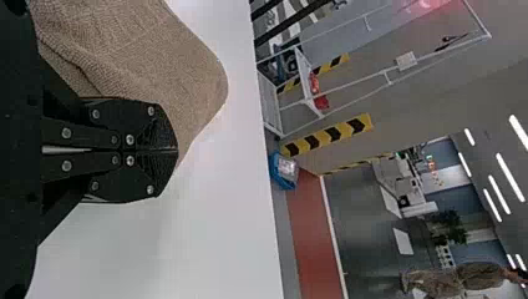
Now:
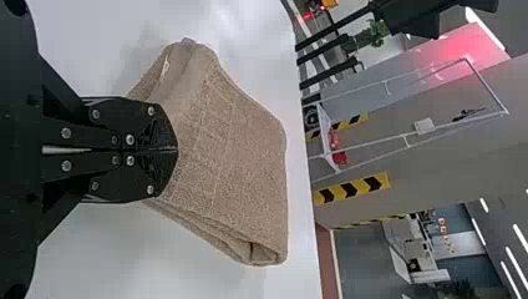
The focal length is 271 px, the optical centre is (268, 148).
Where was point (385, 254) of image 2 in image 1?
[376, 194]
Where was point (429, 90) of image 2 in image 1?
[411, 21]
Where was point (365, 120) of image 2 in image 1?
[346, 60]
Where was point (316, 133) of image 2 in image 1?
[297, 80]
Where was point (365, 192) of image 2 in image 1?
[349, 135]
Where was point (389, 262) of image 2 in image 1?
[380, 200]
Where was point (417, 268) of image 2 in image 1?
[407, 203]
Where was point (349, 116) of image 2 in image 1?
[329, 58]
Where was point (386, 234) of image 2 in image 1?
[376, 175]
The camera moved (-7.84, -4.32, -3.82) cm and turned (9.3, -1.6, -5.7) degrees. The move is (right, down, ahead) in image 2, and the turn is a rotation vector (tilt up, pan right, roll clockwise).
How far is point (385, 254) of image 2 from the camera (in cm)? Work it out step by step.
In image 1: (376, 194)
Lens distortion: small
With the camera's turn undone = (376, 194) rotated by (-9.3, 1.6, 5.7) degrees = (382, 253)
Parallax in x = 382 - 385 = -3 px, too small to triangulate
Depth by eye ~ 532.6 cm
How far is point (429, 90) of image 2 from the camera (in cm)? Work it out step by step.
In image 1: (411, 21)
Lens distortion: small
With the camera's turn undone = (411, 21) rotated by (-9.3, 1.6, 5.7) degrees = (422, 84)
Parallax in x = 422 - 429 = -7 px, too small to triangulate
Depth by eye ~ 218.9 cm
